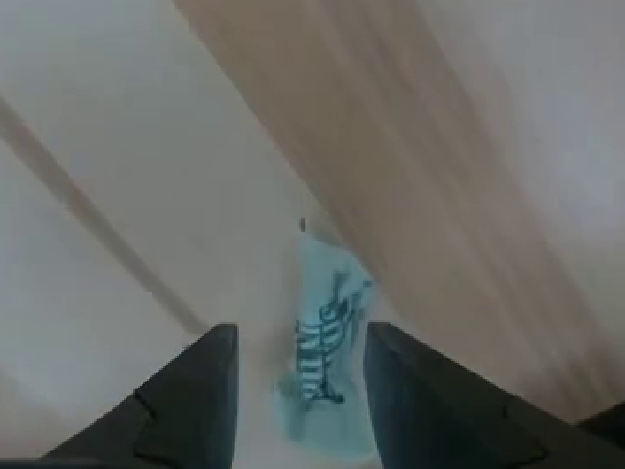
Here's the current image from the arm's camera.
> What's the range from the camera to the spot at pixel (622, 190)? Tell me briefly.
Close to 13.2 cm.
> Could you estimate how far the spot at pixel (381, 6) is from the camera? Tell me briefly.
Approximately 10.8 cm.
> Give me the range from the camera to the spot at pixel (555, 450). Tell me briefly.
It's roughly 6.4 cm from the lens.
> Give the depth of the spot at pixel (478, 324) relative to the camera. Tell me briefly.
Depth: 14.5 cm.
